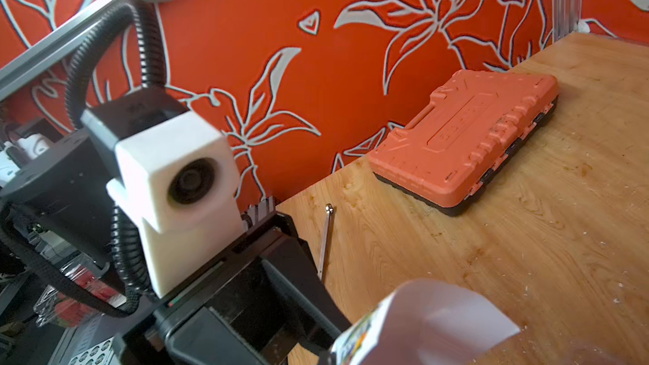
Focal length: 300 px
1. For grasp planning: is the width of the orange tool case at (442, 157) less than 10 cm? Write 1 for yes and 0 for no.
0
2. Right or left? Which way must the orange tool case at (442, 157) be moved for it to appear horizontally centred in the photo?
left
